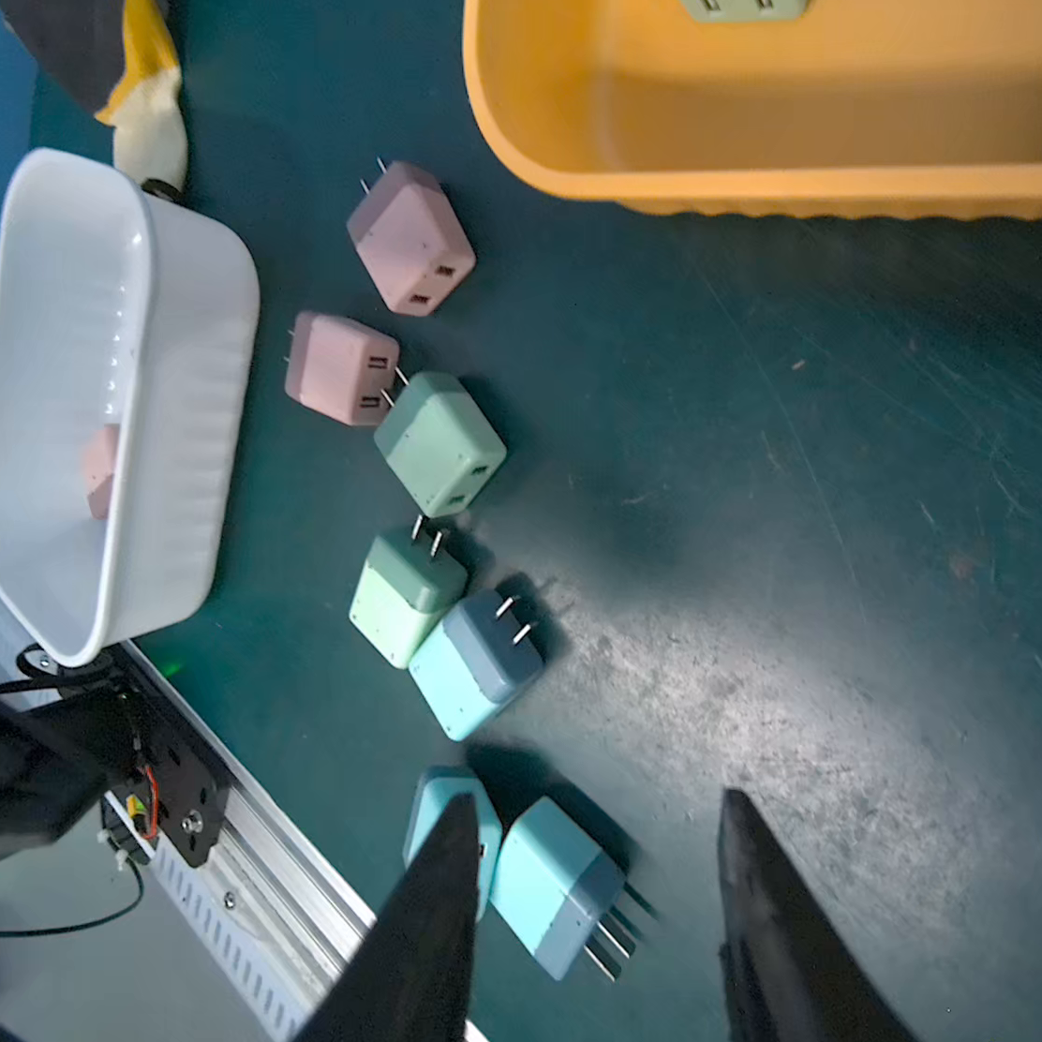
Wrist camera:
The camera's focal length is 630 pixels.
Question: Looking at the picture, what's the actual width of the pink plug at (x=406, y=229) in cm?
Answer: 4.5 centimeters.

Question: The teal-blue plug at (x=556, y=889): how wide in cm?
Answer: 6.3 centimeters.

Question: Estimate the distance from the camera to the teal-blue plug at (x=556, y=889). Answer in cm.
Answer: 24.3 centimeters.

